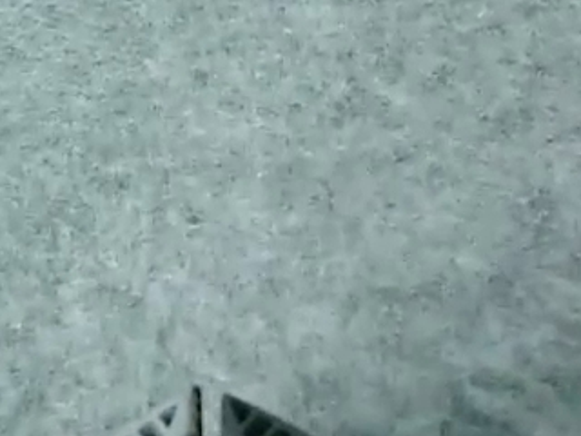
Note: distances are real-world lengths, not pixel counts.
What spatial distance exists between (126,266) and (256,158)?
45mm

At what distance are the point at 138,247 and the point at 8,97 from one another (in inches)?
2.40

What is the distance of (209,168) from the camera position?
21.5 cm

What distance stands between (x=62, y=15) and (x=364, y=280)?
0.12 meters

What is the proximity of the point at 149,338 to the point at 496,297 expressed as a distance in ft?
0.28

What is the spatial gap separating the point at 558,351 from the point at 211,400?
0.274 feet

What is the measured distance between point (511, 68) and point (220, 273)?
0.350 ft

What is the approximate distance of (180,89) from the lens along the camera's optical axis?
22.8 centimetres

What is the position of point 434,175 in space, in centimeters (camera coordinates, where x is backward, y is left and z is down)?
(-21.8, -3.8, -1.1)

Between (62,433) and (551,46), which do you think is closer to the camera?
(62,433)

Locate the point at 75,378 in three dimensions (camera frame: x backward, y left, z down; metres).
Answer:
(-0.188, 0.050, 0.037)

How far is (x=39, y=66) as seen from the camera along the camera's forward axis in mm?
233

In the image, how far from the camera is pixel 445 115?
0.23 meters

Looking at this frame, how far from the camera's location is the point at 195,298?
7.71 inches

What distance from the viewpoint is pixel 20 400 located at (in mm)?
186

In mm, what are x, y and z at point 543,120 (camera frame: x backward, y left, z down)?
(-231, -70, -27)

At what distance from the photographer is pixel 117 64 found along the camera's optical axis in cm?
23.3

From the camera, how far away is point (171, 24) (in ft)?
0.79

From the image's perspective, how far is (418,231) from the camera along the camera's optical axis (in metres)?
0.21
